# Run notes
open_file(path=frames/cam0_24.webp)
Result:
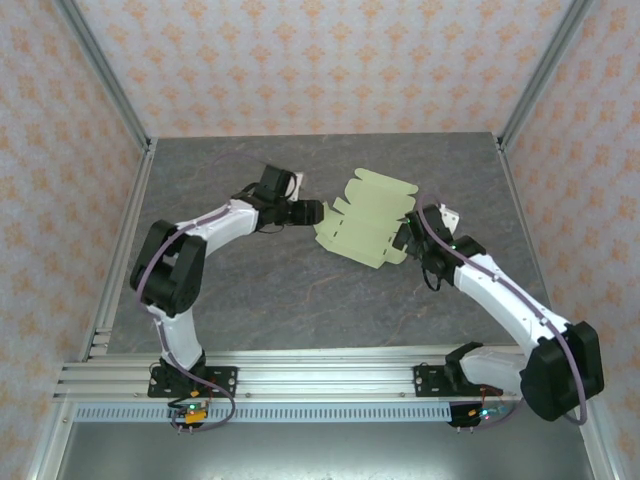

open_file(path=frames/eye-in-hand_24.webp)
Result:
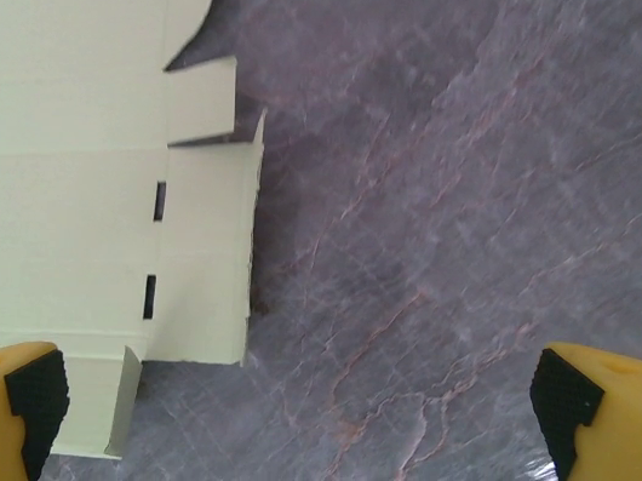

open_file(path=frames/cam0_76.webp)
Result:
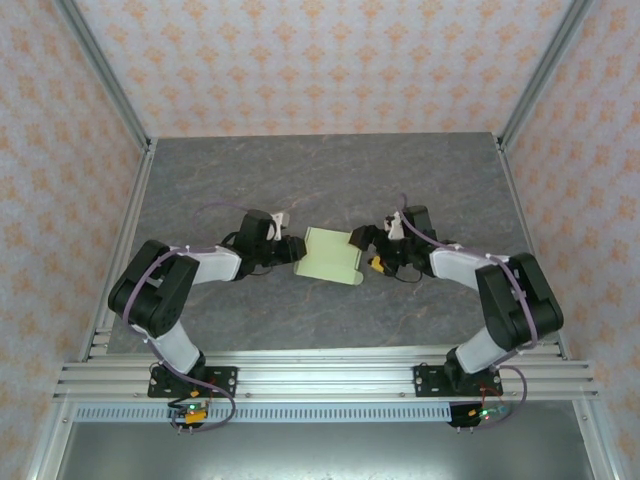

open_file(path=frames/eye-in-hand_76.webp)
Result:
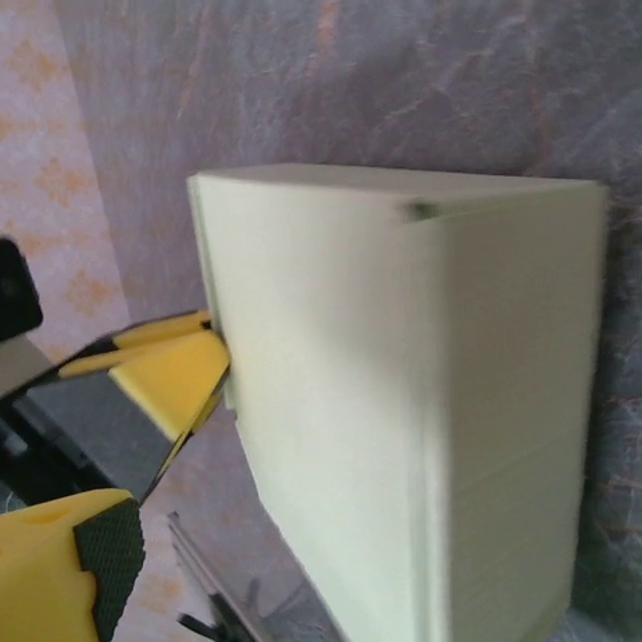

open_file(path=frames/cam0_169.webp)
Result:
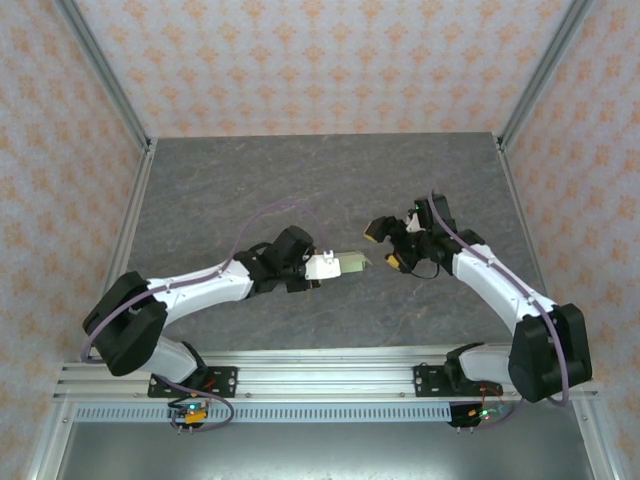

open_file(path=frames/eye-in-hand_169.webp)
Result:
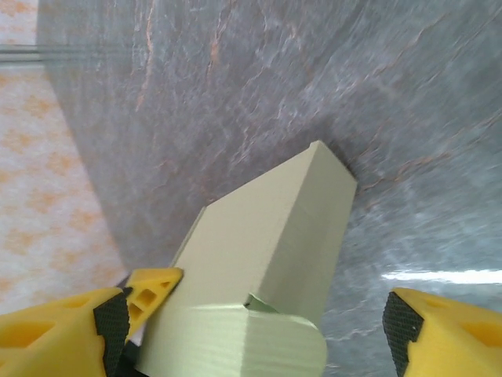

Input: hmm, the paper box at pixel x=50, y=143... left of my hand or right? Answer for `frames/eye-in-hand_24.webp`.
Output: left
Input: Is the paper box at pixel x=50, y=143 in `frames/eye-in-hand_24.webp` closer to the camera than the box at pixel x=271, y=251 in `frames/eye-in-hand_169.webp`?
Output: no
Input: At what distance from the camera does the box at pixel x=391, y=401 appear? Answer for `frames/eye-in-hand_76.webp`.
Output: 9.7 cm
